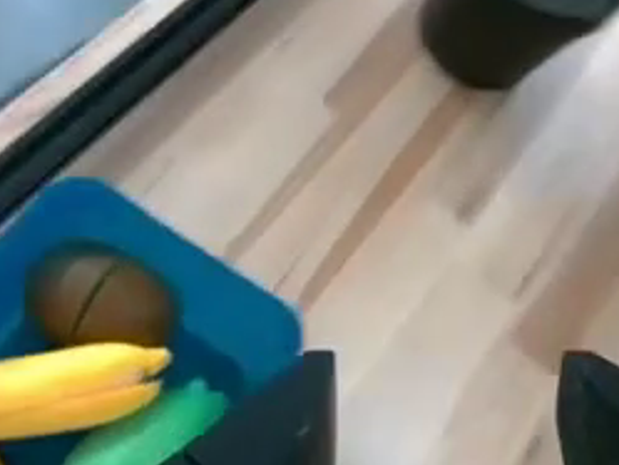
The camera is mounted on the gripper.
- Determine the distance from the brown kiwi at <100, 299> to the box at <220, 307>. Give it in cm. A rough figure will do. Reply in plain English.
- In the real scene, the brown kiwi at <100, 299> and the box at <220, 307> are separated by 5 centimetres, point to point.
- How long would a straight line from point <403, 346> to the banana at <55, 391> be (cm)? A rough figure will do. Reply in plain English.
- Measured in 3D, the distance from point <403, 346> to the banana at <55, 391> is 18 centimetres.
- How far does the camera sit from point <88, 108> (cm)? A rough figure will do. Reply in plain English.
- The camera's distance to point <88, 108> comes out to 43 centimetres.
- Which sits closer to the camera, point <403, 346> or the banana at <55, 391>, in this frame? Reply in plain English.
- Depth-wise, of point <403, 346> and the banana at <55, 391>, the nearer is the banana at <55, 391>.
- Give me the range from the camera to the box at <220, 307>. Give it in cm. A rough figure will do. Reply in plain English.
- In camera coordinates, the box at <220, 307> has a depth of 37 centimetres.
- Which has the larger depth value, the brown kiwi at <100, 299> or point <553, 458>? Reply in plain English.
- Between the brown kiwi at <100, 299> and point <553, 458>, the more distant from the lens is point <553, 458>.
